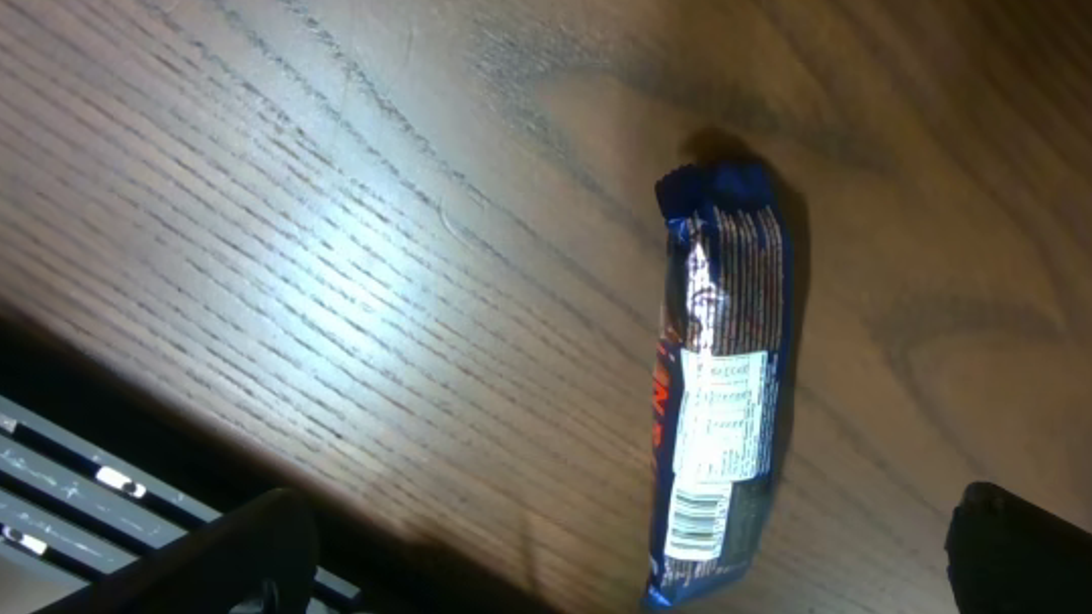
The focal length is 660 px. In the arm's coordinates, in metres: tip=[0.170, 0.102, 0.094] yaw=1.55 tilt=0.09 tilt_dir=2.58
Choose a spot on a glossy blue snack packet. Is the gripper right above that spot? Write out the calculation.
Glossy blue snack packet: pixel (724, 321)
Where the gripper would land: (612, 283)
Offset right in the image ≈ 0.029 m
Offset up in the image ≈ 0.000 m
Image right, in the arm's axes = (cos(yaw), sin(yaw)) = (cos(1.55), sin(1.55)) = (0.021, 1.000)
Image up, in the arm's axes = (-sin(yaw), cos(yaw)) = (-1.000, 0.021)
Move = offset right × image right + offset up × image up = 0.029 × (0.021, 1.000) + 0.000 × (-1.000, 0.021) = (0.001, 0.029) m
Target = tip + move = (0.170, 0.102) + (0.001, 0.029) = (0.171, 0.131) m
Distance to move = √(0.001² + 0.029²) = 0.029 m
Lined up (within 0.02 m)? 0.029 ≥ 0.02, so no
